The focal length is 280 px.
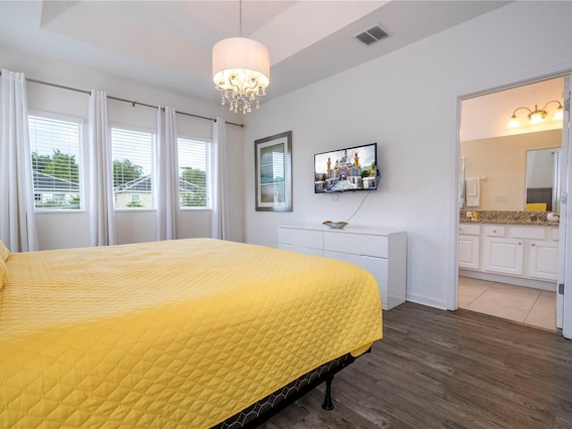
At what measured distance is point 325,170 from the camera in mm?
3787

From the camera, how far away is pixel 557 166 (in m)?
3.88

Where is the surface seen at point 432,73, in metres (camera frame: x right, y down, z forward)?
(1.52, -1.48, 2.95)

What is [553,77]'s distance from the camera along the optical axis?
2347mm

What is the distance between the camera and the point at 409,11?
2545 millimetres

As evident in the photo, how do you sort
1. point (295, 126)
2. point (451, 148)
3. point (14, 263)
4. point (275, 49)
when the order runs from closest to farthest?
point (14, 263)
point (451, 148)
point (275, 49)
point (295, 126)

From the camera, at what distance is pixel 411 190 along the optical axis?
3.14m

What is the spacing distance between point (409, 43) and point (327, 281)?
297 centimetres

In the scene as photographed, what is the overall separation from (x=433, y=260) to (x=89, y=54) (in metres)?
4.50

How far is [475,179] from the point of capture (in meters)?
4.54

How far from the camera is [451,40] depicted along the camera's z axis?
2.82 metres

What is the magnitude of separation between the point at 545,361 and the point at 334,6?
3409 millimetres

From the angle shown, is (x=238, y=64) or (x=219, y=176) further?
(x=219, y=176)

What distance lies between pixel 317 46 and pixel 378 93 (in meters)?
0.90

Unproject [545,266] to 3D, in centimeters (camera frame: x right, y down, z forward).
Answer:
(314, 63, 348)

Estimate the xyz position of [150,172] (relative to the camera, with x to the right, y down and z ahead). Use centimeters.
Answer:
(-203, -62, 407)

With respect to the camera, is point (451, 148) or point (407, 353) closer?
point (407, 353)

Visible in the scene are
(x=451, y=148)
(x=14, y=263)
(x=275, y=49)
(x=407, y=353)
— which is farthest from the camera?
(x=275, y=49)

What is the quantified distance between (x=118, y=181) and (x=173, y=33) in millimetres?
2049

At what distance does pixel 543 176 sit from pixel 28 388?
5.44 metres

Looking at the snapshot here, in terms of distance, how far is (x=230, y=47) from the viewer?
215cm

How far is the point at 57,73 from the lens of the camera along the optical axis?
3.26 m
